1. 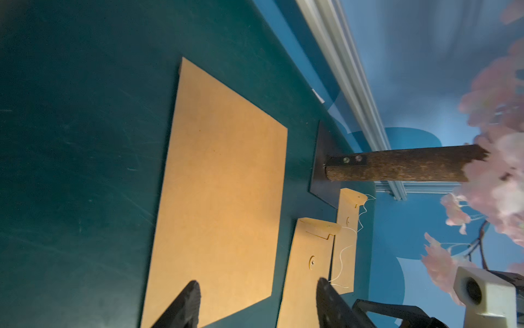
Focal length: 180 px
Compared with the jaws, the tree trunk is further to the right in the image.
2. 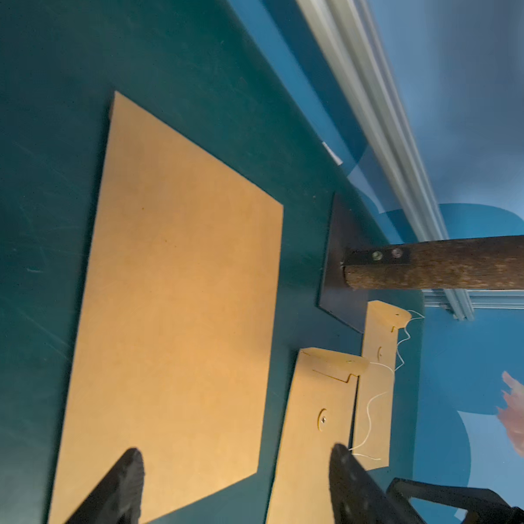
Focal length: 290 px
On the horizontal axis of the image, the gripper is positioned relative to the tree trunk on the left.
